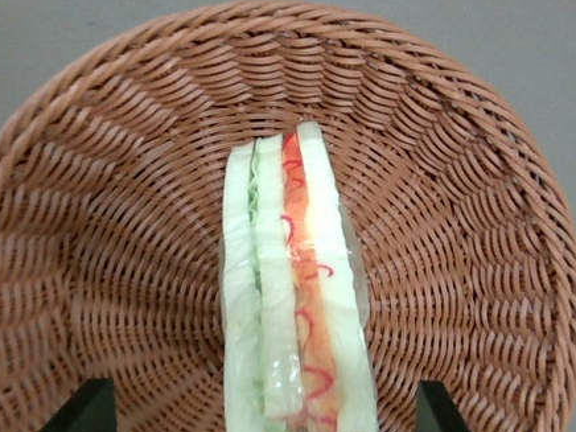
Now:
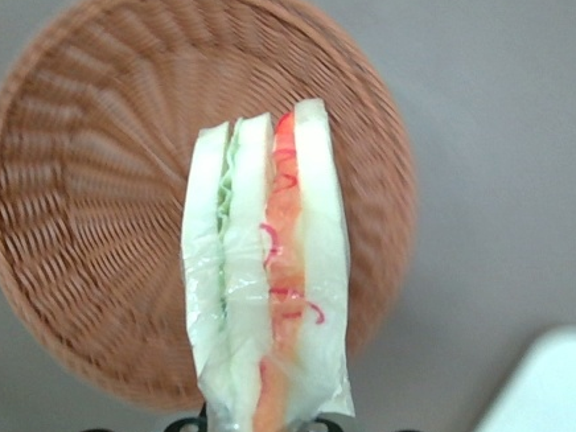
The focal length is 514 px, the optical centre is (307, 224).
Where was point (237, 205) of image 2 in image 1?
moved
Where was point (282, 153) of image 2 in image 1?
moved
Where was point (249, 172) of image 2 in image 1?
moved
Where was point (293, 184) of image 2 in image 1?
moved
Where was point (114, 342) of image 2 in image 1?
out of view
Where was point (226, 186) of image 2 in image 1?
moved
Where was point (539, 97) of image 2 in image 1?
out of view
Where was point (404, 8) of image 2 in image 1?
[558, 103]
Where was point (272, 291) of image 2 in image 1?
moved
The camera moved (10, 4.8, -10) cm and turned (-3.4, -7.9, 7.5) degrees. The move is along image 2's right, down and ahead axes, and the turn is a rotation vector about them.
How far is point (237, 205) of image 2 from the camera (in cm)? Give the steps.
In image 1: it moved, so can't triangulate
Depth ≈ 15.7 cm
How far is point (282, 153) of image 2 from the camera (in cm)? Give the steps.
In image 1: it moved, so can't triangulate
Depth ≈ 16.8 cm
